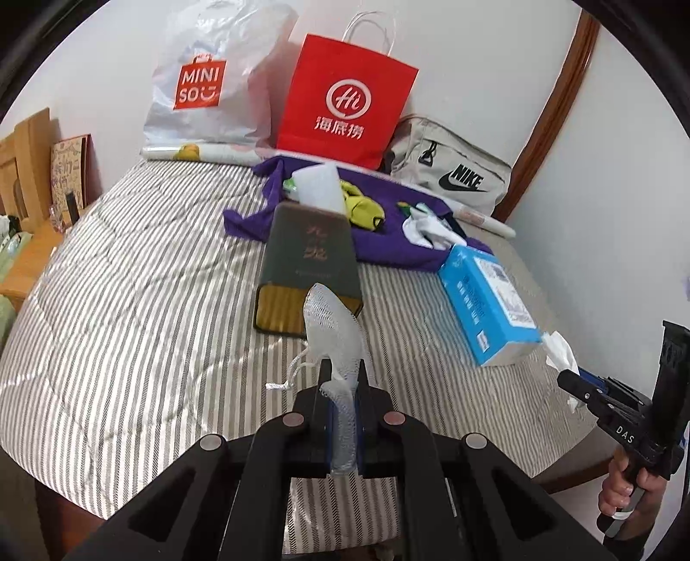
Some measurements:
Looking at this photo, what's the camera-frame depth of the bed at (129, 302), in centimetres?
18.9 cm

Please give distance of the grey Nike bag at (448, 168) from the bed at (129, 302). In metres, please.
0.615 m

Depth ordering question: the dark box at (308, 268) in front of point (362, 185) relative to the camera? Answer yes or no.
yes

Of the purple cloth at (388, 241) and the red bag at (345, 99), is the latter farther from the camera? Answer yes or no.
yes

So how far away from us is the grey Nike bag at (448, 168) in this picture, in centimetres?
50.5 cm

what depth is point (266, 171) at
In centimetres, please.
39.2 cm

